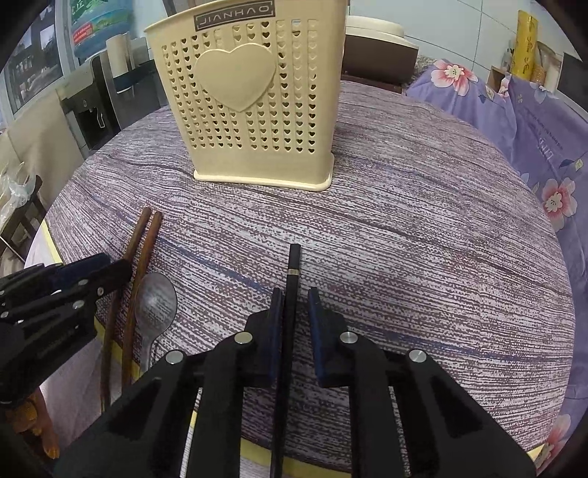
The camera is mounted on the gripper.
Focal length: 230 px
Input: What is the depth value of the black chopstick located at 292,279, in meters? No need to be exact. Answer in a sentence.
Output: Seen from the camera, the black chopstick located at 292,279 lies at a depth of 0.13 m.
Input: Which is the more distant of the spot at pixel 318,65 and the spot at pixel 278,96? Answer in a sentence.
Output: Comparing the spot at pixel 318,65 with the spot at pixel 278,96, the object at greater depth is the spot at pixel 278,96.
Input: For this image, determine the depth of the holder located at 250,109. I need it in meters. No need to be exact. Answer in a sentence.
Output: In this image, the depth of the holder located at 250,109 is roughly 0.14 m.
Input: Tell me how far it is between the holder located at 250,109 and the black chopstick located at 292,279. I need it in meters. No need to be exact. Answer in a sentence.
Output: A straight line from the holder located at 250,109 to the black chopstick located at 292,279 would be 0.12 m long.
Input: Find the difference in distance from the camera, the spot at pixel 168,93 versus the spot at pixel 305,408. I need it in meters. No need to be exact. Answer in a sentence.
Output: The depth of the spot at pixel 168,93 exceeds that of the spot at pixel 305,408 by 0.04 m.
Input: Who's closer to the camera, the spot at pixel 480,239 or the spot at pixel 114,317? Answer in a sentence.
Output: Of the spot at pixel 480,239 and the spot at pixel 114,317, the lower depth value goes to the spot at pixel 114,317.
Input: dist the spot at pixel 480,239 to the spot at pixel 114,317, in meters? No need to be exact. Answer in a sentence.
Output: Measured in 3D, the distance from the spot at pixel 480,239 to the spot at pixel 114,317 is 0.30 m.
